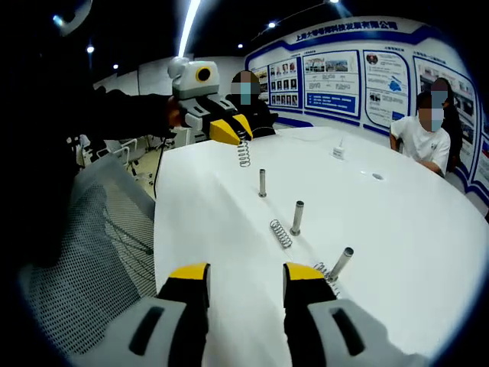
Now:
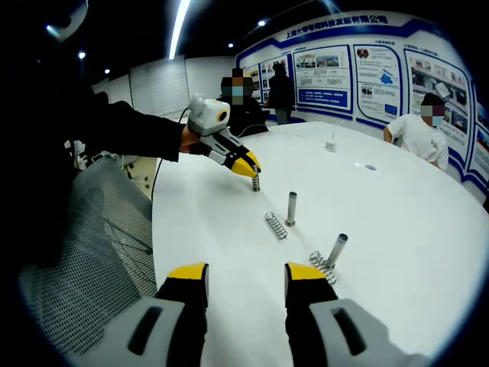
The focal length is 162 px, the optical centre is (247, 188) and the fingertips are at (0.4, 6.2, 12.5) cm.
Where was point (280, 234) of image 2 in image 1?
[284, 243]
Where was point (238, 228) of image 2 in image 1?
[242, 234]
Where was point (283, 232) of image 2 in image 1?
[288, 241]
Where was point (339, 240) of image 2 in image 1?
[345, 254]
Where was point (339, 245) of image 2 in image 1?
[344, 259]
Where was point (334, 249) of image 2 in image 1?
[338, 262]
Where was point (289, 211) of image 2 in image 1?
[295, 220]
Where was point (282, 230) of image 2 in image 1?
[287, 239]
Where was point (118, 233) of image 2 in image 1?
[118, 232]
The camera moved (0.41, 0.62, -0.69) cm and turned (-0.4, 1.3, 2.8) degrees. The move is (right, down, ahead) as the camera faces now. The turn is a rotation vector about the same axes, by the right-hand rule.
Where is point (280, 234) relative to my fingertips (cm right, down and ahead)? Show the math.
In image 1: (284, 243)
Lens distortion: small
Corrected for the turn = (284, 243) rotated by (0.4, -1.3, -2.8) degrees = (283, 240)
Parallax in y = 240 - 234 = 6 px, too small to triangulate
Estimated depth ≈ 22.6 cm
Right of the camera ≈ 4.8 cm
Down from the camera ≈ 6.6 cm
From the fingertips = (right, down, depth) - fingertips = (4.8, 6.6, 22.6) - (0.4, 6.2, 12.5) = (4.4, 0.4, 10.1) cm
Is that point where the fingertips would close? no
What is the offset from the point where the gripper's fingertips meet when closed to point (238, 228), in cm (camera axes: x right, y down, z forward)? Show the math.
In image 1: (242, 234)
Lens distortion: small
Corrected for the turn = (242, 234) rotated by (0.4, -1.3, -2.8) degrees = (241, 233)
Parallax in y = 233 - 228 = 5 px, too small to triangulate
Estimated depth ≈ 25.2 cm
Right of the camera ≈ -1.3 cm
Down from the camera ≈ 6.4 cm
From the fingertips = (right, down, depth) - fingertips = (-1.3, 6.4, 25.2) - (0.4, 6.2, 12.5) = (-1.7, 0.2, 12.7) cm
Is that point where the fingertips would close? no
